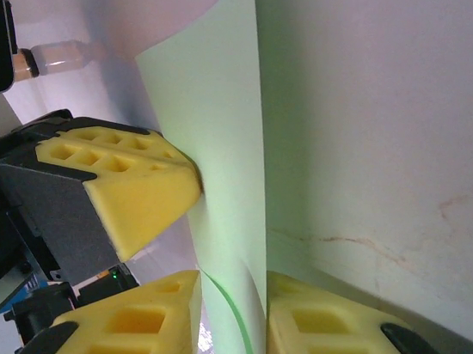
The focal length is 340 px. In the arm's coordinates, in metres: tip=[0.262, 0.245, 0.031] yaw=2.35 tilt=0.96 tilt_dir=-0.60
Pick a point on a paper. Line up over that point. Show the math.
Paper: pixel (226, 156)
Spot straight below the gripper: (285, 251)
Error right in the image ≈ -0.023 m
Error up in the image ≈ 0.025 m
Image right, in the arm's axes = (cos(yaw), sin(yaw)) = (cos(2.35), sin(2.35)) = (-0.703, 0.711)
Image up, in the arm's axes = (-sin(yaw), cos(yaw)) = (-0.711, -0.703)
Move = error right × image right + error up × image up = -0.023 × (-0.703, 0.711) + 0.025 × (-0.711, -0.703) = (-0.002, -0.034) m
Goal = tip + move = (0.262, 0.245) + (-0.002, -0.034) = (0.260, 0.211) m
Distance to move = √((-0.002)² + (-0.034)²) = 0.034 m
Already lined up (within 0.02 m)? 0.034 ≥ 0.02, so no
